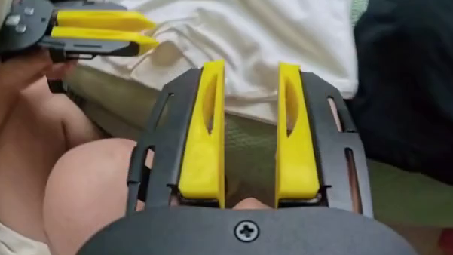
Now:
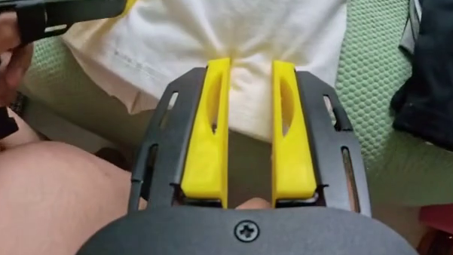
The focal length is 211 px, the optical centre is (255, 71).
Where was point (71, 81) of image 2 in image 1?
[109, 86]
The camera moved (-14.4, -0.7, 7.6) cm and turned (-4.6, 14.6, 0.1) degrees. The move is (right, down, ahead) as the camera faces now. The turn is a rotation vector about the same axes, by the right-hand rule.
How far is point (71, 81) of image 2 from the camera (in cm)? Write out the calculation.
In image 1: (109, 86)
Lens distortion: too large to triangulate
Depth by eye ≈ 18.9 cm
